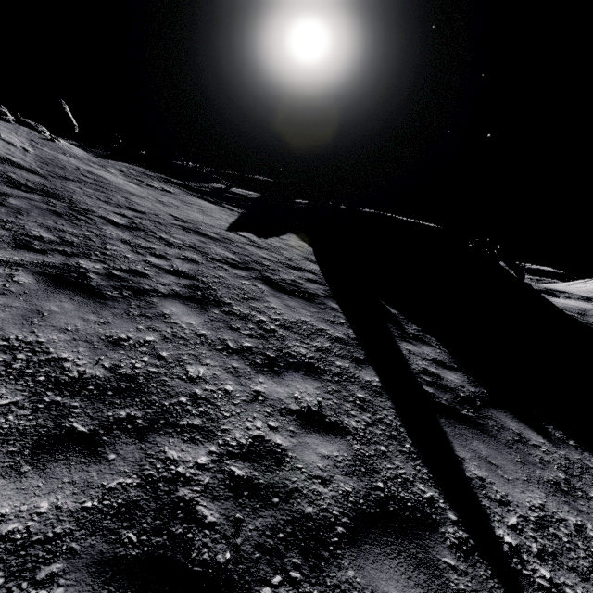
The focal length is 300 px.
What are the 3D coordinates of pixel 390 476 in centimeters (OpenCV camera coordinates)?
(97, 185, 304)

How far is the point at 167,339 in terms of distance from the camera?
3869 millimetres

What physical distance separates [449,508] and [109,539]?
295 centimetres

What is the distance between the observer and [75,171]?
1195 cm

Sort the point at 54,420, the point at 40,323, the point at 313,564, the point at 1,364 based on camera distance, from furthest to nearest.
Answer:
the point at 40,323 > the point at 1,364 > the point at 54,420 > the point at 313,564

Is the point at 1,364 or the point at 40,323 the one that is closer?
the point at 1,364

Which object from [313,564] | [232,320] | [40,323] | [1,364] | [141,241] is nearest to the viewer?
[313,564]

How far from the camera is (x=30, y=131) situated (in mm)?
15914

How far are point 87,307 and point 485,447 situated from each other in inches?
226

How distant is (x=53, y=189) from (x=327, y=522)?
10902 millimetres

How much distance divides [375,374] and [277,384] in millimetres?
1937

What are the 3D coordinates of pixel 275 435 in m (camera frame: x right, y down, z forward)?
(-0.21, 1.41, 3.03)

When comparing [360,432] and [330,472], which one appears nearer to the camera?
[330,472]

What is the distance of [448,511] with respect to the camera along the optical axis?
289 centimetres

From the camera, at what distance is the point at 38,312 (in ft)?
11.5

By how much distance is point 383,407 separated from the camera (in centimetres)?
414

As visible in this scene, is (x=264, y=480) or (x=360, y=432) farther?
(x=360, y=432)

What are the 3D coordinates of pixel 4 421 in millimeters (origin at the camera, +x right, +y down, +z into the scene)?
(-2222, 947, 2254)

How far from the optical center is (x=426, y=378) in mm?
5461

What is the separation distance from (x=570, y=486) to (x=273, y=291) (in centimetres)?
579

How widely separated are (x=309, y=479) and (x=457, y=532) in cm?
144

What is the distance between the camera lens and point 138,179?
17062 millimetres

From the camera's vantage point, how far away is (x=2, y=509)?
1.79 meters
